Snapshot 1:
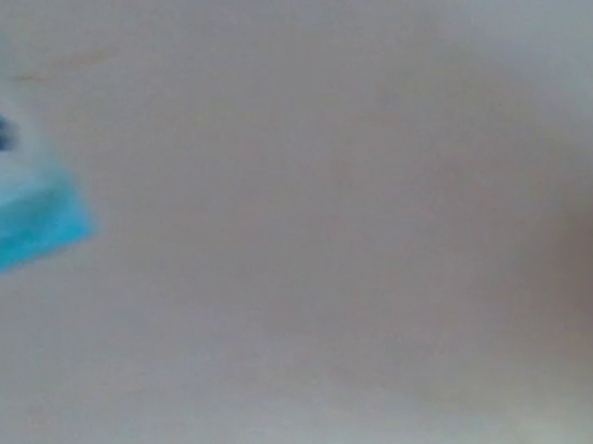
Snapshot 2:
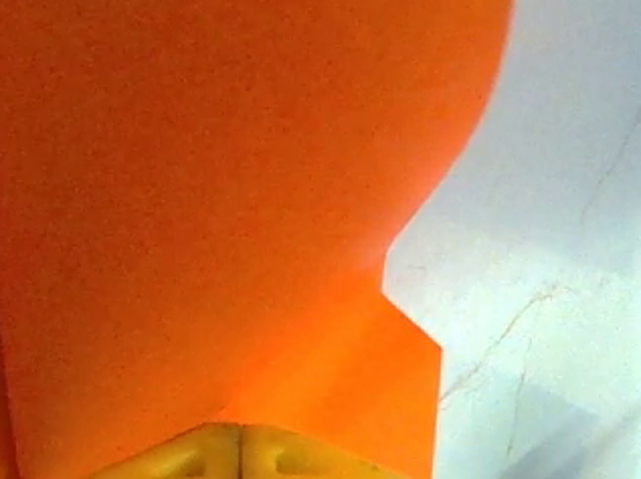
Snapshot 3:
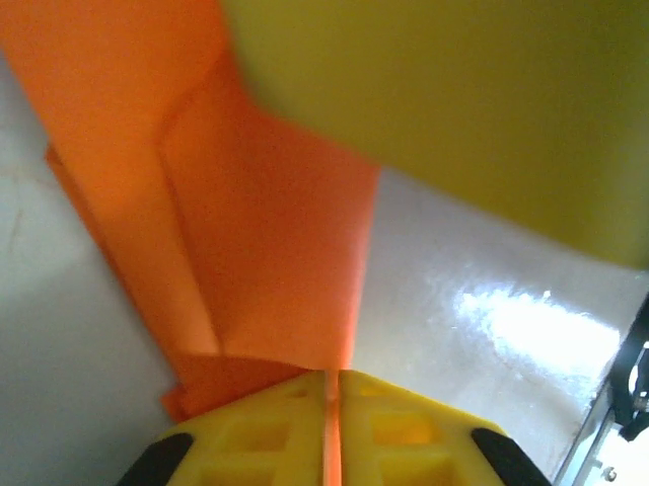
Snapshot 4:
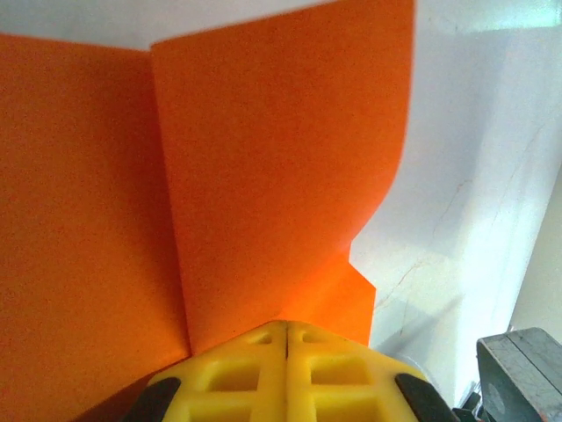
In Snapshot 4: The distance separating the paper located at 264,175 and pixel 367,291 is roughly 6.7 cm.
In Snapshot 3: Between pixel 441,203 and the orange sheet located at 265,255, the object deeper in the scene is pixel 441,203.
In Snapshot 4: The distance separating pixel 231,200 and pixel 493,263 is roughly 30.1 cm.
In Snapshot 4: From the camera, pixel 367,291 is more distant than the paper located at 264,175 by 4.7 cm.
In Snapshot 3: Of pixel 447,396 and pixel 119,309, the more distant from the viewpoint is pixel 447,396.
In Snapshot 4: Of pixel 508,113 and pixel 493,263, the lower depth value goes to pixel 508,113.
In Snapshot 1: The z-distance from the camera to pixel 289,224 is 28.0 cm.
